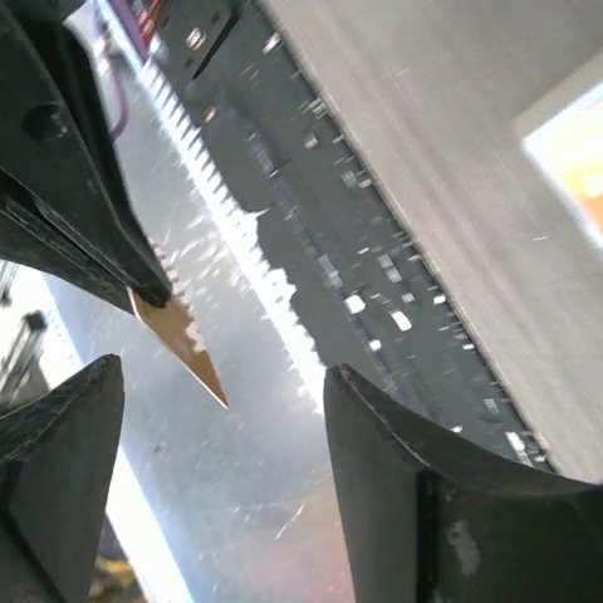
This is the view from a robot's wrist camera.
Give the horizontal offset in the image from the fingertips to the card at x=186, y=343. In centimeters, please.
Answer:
Left 1.2cm.
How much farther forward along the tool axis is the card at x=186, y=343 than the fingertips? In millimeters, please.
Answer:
Approx. 16mm.
